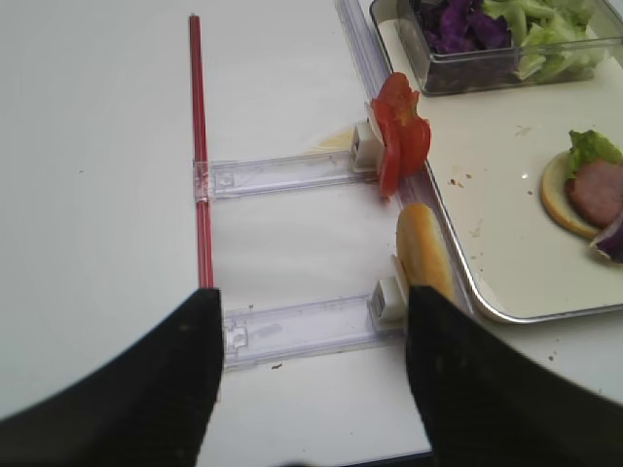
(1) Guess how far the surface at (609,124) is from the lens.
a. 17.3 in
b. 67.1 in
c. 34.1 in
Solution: a.
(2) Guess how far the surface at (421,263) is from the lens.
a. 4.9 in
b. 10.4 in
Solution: b.
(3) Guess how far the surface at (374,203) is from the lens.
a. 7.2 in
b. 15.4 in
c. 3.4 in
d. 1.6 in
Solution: b.
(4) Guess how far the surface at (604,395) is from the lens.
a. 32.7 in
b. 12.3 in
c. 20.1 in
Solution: b.
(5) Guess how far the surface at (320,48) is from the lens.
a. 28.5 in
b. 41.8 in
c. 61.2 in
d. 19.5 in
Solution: d.
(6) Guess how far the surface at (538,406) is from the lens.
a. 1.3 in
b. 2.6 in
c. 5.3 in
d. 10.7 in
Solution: b.
